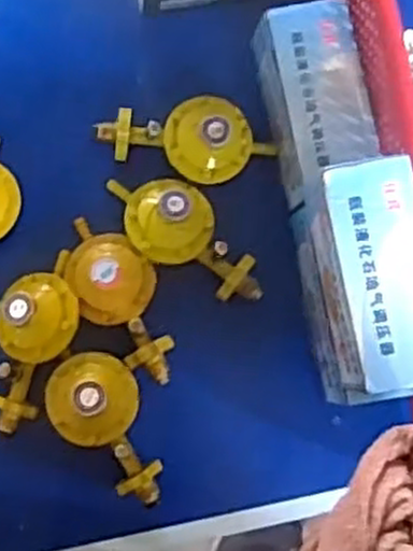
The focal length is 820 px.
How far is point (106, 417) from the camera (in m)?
0.715
